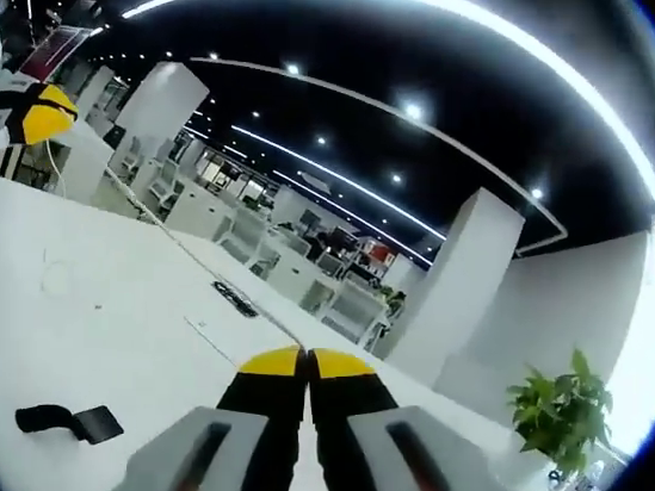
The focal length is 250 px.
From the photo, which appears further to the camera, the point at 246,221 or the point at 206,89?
the point at 206,89

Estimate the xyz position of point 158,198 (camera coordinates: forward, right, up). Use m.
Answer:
(2.643, -2.141, 0.597)

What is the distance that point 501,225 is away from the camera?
247.6 cm

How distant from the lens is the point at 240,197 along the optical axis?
14.060ft

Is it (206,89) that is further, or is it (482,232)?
(206,89)

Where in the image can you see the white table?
[69, 315]

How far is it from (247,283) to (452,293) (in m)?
2.260

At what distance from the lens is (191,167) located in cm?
428.8

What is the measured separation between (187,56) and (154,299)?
4.971 meters

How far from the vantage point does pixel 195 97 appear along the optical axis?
3.777 m

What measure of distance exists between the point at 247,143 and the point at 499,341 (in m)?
5.094

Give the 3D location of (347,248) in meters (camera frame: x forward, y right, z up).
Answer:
(4.402, 0.354, -0.052)

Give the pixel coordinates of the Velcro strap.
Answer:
(67, 421)

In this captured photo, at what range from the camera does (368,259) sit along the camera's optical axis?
448.4cm

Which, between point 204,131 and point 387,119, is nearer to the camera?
point 387,119

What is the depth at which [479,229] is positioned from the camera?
8.208 ft

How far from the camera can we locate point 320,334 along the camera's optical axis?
824 mm

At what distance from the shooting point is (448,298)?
239.3 cm

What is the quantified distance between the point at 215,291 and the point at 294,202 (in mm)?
3998
